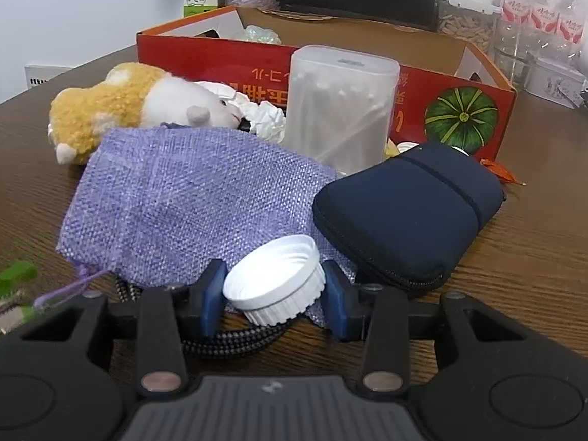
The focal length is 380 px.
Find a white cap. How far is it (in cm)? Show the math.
Position in the image: (275, 285)
Edge pixels: (234, 308), (319, 256)
Size in pixels = sqrt((319 - 234)^2 + (308 - 256)^2) = 100 px
True size ≈ 3.4 cm
Depth = focal length * true size / size in pixels = 380 * 3.4 / 100 = 12.9 cm
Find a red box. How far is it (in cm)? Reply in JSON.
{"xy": [222, 60], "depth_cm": 29.9}
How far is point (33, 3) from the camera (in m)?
0.95
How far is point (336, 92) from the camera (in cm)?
21.0
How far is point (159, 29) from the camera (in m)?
0.34
